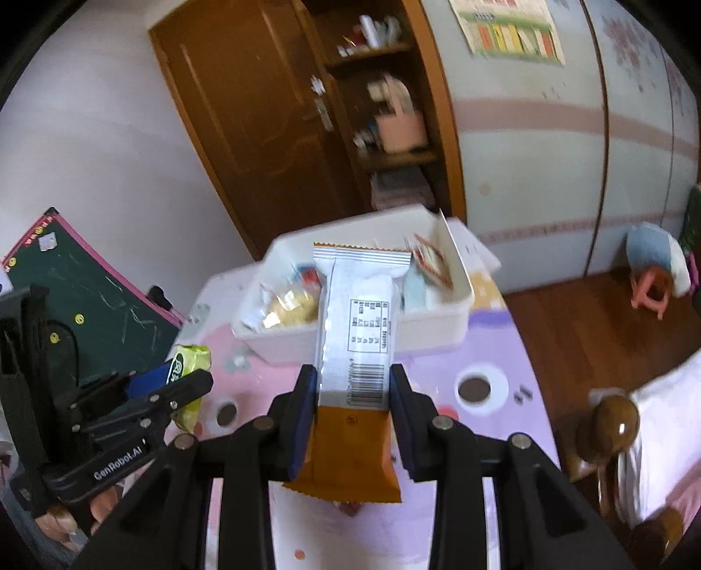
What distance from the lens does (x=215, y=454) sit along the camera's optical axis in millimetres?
66

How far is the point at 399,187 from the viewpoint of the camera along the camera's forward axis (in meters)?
1.175

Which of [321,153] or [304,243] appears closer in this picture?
[304,243]

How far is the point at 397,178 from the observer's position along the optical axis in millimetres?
1234

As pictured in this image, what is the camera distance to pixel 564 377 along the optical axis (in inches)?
31.24

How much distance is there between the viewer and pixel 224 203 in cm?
152.5

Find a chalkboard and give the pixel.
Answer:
(96, 298)

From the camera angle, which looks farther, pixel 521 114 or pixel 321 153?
pixel 321 153

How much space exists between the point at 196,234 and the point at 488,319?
4.760 feet

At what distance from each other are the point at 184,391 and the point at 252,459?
112 millimetres

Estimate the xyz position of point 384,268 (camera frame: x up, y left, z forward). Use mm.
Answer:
(17, -17, 135)

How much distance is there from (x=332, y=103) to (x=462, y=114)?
78.2 centimetres

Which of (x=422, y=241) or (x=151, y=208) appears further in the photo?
(x=151, y=208)

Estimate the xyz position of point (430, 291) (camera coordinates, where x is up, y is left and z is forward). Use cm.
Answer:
(1.6, -12.5, 40.9)

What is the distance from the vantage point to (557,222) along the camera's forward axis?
874 millimetres

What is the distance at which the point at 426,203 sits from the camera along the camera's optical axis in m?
1.126

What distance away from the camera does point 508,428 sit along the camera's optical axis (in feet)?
0.759

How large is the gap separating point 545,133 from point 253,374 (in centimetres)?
114.2
